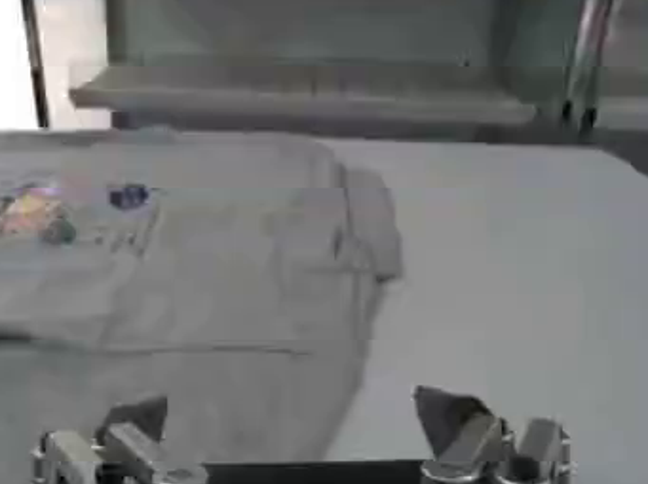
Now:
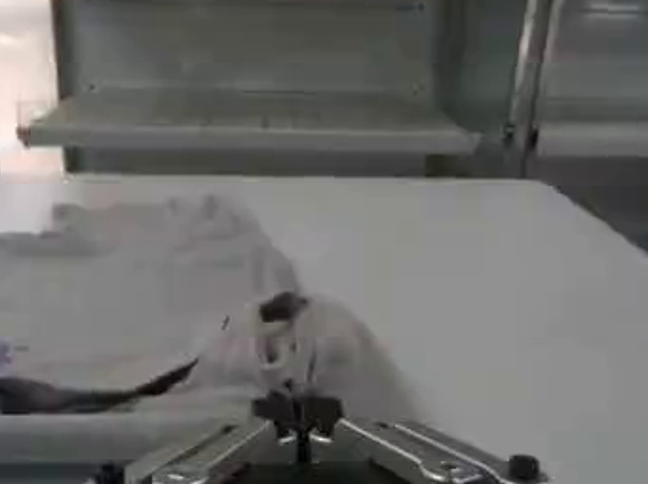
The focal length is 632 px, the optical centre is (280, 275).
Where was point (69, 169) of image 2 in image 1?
[118, 127]
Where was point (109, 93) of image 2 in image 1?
[158, 58]
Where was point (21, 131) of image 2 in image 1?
[72, 93]
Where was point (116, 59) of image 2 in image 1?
[166, 23]
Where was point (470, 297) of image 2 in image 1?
[533, 262]
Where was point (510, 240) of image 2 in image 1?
[572, 209]
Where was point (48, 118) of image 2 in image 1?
[98, 81]
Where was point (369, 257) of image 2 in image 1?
[429, 220]
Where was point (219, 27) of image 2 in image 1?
out of view
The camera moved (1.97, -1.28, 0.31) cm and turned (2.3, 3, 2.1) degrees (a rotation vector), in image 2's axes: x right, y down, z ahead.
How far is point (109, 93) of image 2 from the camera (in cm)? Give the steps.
Match in image 1: (158, 58)
Lens distortion: small
Corrected for the turn = (158, 58) rotated by (-2.3, -3, -2.1) degrees = (118, 89)
Parallax in x = 118 - 109 = 9 px, too small to triangulate
Estimated depth ~ 148.8 cm
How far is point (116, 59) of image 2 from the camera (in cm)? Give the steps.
Match in image 1: (166, 23)
Lens distortion: small
Corrected for the turn = (166, 23) rotated by (-2.3, -3, -2.1) degrees = (125, 54)
Parallax in x = 125 - 116 = 9 px, too small to triangulate
Estimated depth ~ 150.6 cm
